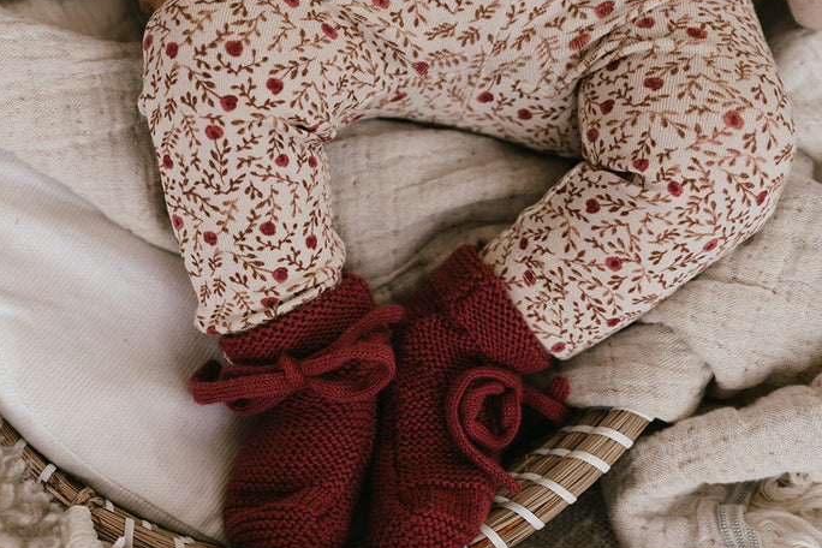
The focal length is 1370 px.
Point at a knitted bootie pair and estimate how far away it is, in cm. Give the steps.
Location: (345, 423)
Edges: (224, 506), (530, 331)
Span in the image = √((530 − 224)² + (506 − 331)²) = 353 px
Real span ≈ 14.0 cm
Distance from the camera = focal length × real span / span in the image = 1370 × 14.0 / 353 = 54.3 cm
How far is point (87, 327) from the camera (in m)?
0.571
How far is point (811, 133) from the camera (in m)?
0.625
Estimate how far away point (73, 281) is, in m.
0.580
